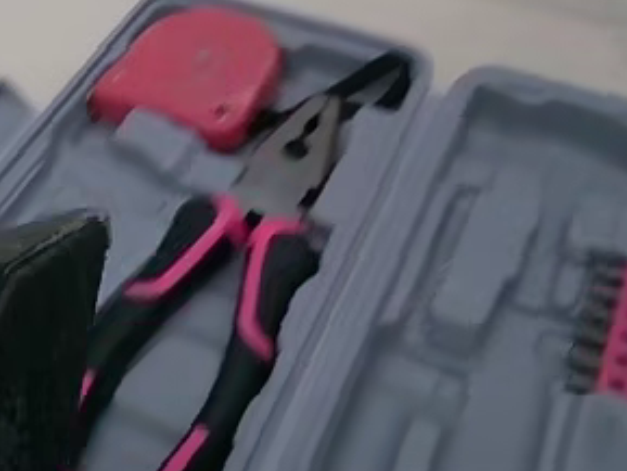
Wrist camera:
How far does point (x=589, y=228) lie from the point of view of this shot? about 25.6 cm
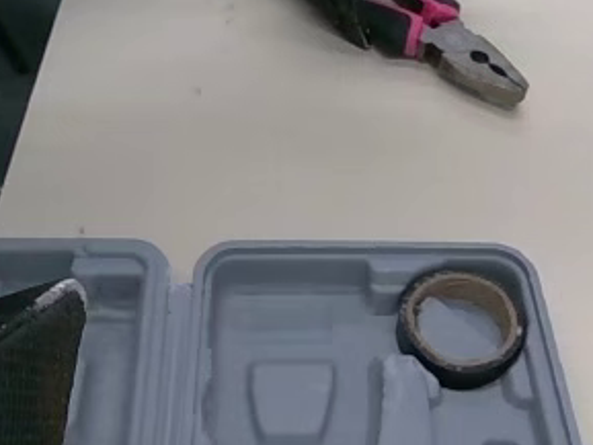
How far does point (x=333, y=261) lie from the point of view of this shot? about 27.9 cm
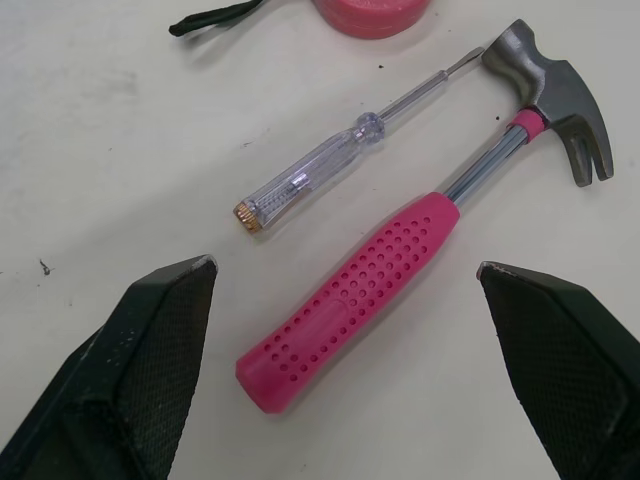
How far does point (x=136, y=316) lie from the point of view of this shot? about 6.5 cm
